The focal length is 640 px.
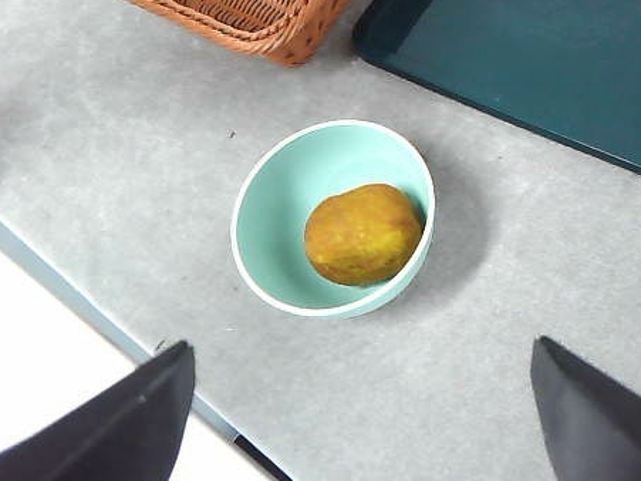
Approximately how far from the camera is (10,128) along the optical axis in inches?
22.14

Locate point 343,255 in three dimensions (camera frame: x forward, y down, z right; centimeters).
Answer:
(35.9, 0.8, 1.3)

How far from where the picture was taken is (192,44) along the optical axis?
529mm

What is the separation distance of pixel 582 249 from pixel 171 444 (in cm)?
30.1

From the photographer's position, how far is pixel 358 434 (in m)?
0.36

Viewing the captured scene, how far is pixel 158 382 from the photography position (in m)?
0.11

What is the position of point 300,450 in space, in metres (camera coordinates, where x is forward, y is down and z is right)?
(0.371, 0.118, -0.011)

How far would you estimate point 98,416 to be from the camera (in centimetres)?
9.6

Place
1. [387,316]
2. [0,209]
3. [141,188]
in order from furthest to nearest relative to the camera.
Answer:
1. [0,209]
2. [141,188]
3. [387,316]

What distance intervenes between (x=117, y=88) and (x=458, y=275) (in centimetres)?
33.1

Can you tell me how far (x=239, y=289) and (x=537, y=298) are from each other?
0.620ft

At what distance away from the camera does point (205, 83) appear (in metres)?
0.51

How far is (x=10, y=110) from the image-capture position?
1.877ft

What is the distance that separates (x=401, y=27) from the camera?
18.01 inches

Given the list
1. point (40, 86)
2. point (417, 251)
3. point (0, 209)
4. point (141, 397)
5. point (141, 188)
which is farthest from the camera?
point (40, 86)

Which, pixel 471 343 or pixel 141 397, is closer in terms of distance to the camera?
pixel 141 397

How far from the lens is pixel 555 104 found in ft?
1.29

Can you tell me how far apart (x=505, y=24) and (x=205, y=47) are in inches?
9.47

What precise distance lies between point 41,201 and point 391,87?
0.937ft

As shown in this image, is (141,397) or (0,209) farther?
(0,209)

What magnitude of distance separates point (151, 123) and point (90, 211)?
0.08 m

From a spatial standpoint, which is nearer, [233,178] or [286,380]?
[286,380]

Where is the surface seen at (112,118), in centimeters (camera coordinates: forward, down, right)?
(52.7, -9.9, -16.7)
